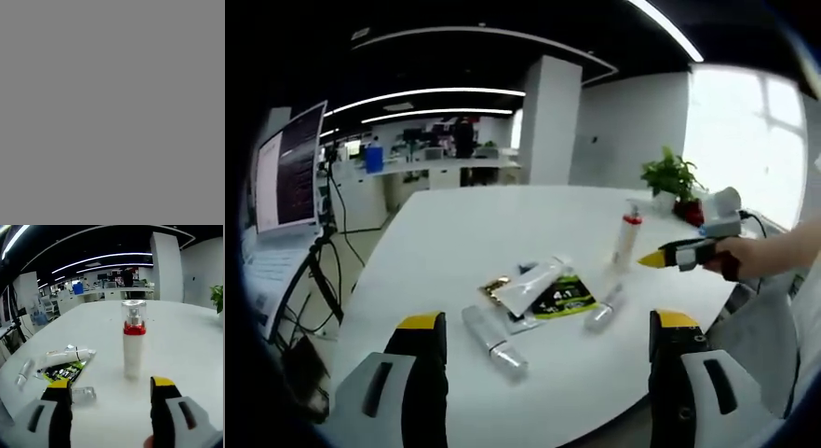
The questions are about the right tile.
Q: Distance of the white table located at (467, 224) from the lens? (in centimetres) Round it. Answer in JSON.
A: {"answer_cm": 60}
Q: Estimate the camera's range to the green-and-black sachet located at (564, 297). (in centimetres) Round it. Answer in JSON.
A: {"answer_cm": 34}
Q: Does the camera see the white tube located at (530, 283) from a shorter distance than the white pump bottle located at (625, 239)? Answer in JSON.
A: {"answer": true}
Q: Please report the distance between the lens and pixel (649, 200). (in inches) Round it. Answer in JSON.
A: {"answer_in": 49}
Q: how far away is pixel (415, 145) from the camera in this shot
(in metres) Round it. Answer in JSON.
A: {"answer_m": 4.15}
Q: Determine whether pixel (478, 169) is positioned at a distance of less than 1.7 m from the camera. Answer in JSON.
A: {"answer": false}
